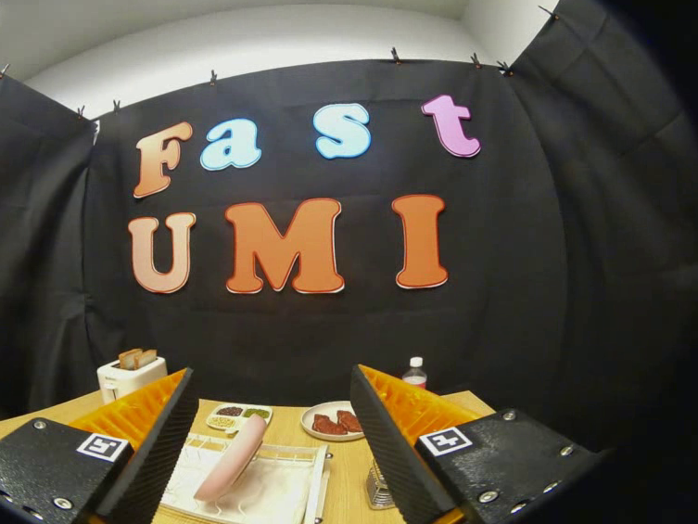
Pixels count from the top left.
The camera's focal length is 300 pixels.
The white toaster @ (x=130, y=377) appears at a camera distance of 19.2 inches.
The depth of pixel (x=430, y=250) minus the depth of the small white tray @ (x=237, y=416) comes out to 8.7 inches.
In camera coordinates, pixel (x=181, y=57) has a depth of 37.9 inches.
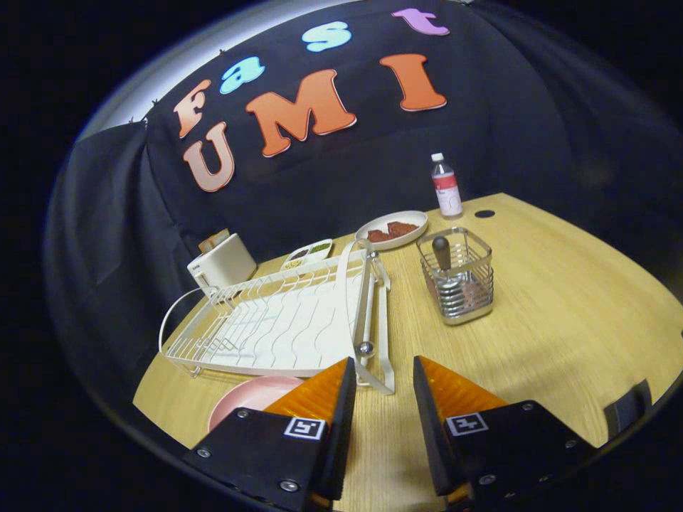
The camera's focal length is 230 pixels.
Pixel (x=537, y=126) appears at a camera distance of 17.7 inches.
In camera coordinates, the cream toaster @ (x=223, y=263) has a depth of 23.6 inches.
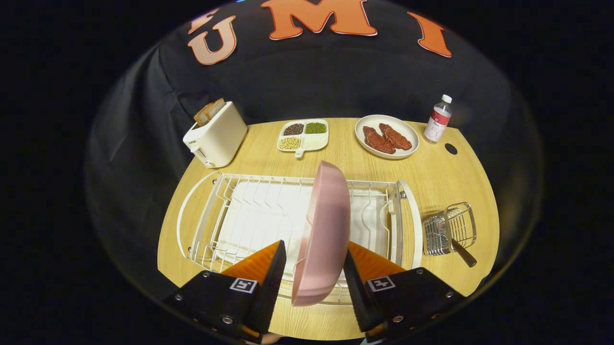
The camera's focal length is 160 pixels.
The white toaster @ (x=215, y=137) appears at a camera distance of 13.9 inches.
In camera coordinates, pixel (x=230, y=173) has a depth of 16.3 inches.
